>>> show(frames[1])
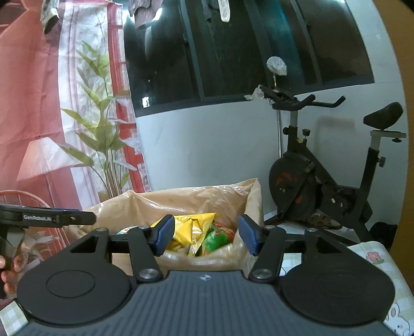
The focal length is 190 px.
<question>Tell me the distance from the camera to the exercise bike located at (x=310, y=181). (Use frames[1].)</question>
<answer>I'd say 3.6 feet.</answer>
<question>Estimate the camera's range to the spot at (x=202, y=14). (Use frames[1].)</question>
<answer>Roughly 4.5 feet.</answer>
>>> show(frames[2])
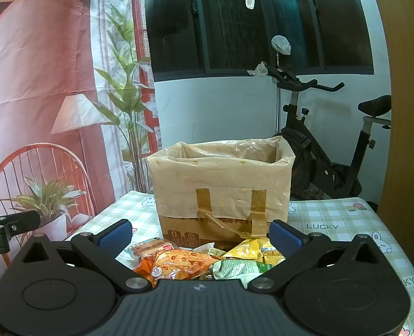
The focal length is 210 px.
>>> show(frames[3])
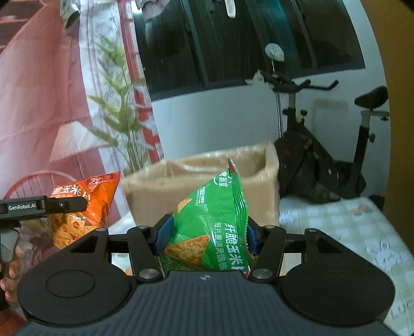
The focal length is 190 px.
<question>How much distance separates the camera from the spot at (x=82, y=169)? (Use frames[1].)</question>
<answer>Approximately 2.0 feet.</answer>
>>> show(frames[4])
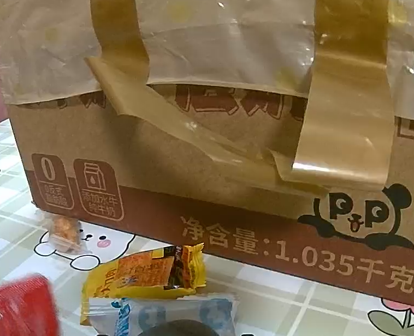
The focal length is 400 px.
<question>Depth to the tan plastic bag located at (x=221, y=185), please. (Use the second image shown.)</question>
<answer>1.3 feet from the camera.</answer>
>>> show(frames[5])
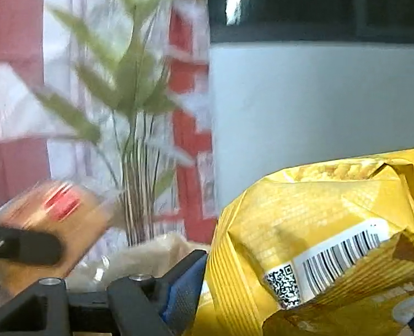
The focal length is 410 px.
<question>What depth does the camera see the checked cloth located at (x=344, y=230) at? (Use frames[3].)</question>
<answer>1.2 feet.</answer>
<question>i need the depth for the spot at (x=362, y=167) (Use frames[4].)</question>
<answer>That's 0.4 feet.</answer>
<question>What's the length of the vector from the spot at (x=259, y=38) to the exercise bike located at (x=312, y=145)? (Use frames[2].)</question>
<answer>~3.8 feet</answer>
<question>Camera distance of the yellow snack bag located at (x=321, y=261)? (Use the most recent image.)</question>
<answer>0.3 feet, roughly.</answer>
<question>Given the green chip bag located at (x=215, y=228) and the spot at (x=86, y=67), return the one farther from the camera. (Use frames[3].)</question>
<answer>I think the spot at (x=86, y=67).</answer>
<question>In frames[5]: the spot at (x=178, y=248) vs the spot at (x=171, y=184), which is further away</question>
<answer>The spot at (x=171, y=184) lies farther out.</answer>
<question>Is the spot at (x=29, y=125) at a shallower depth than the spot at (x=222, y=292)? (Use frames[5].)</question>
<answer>No.</answer>
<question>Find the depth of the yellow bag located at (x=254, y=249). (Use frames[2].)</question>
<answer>That's 1.2 feet.</answer>
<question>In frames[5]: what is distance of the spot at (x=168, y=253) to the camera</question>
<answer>It's roughly 1.3 feet from the lens.</answer>
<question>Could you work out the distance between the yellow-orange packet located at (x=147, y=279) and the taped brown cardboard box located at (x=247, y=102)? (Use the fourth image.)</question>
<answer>About 0.3 feet.</answer>
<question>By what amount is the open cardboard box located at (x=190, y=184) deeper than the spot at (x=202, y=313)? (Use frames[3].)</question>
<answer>0.8 feet more distance.</answer>
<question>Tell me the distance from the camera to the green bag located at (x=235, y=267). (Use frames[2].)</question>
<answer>Somewhere near 1.0 feet.</answer>
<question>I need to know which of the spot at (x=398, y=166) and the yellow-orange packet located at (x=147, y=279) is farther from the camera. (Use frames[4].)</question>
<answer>The yellow-orange packet located at (x=147, y=279) is further away.</answer>
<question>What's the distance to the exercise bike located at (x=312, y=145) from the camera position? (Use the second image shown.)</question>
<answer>4.3 feet or so.</answer>
